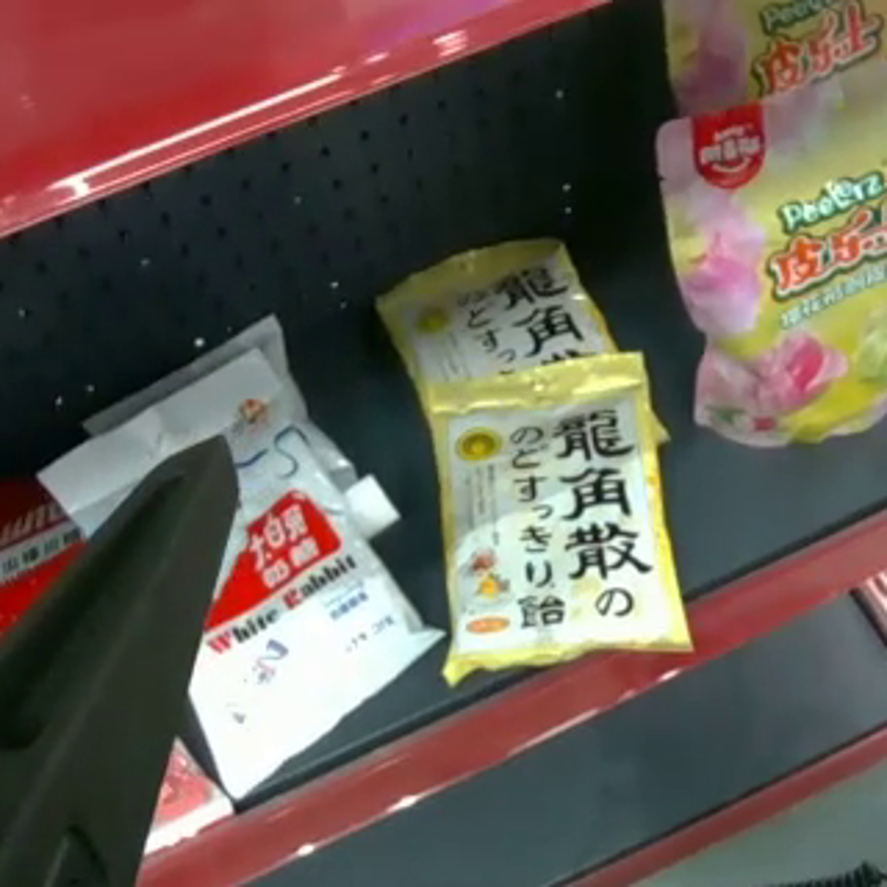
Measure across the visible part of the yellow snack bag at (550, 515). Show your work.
Physical size ≈ 12.2 cm
Opposite edges: (444, 531), (660, 500)
Size in the image = √((660 − 444)² + (531 − 500)²) = 218 px
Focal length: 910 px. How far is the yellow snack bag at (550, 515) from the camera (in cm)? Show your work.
Distance from the camera = focal length × physical size / size in the image = 910 × 12.2 / 218 = 50.9 cm
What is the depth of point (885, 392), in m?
0.522
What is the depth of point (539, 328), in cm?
57.6
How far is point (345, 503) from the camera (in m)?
0.510
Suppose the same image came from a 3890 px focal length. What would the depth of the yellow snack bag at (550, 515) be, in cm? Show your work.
Distance from the camera = focal length × physical size / size in the image = 3890 × 12.2 / 218 = 217.7 cm
